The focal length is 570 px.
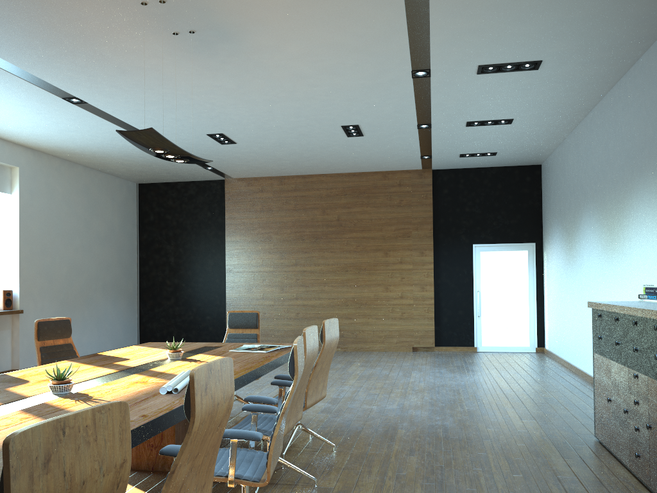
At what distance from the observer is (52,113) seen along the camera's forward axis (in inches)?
296

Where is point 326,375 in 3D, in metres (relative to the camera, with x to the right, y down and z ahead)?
(-0.01, 0.92, 5.07)

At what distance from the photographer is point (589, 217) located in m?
7.88

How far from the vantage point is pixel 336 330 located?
497 centimetres

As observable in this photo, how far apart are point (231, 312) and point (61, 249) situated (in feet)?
17.2

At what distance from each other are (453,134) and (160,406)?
7.12 meters

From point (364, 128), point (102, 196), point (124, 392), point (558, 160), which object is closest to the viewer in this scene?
point (124, 392)

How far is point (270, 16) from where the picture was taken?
4.86 metres

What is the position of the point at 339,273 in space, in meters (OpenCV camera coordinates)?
(0.23, 0.01, 11.85)

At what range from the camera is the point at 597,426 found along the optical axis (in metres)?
5.02

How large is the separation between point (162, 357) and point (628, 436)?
3783 millimetres

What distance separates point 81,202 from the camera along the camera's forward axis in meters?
10.8

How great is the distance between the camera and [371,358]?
10.6 meters

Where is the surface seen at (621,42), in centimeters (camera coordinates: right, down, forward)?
(282, -222, 547)

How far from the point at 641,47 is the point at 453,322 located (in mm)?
6745

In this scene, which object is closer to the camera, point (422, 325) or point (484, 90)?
point (484, 90)

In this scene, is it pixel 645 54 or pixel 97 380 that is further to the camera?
pixel 645 54

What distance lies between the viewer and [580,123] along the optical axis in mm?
8279

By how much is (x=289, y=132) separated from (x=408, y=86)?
8.15ft

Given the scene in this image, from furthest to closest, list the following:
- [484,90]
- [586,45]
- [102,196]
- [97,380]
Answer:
[102,196] > [484,90] > [586,45] > [97,380]

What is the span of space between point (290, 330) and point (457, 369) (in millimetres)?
4052

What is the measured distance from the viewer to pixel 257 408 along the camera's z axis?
3476 millimetres
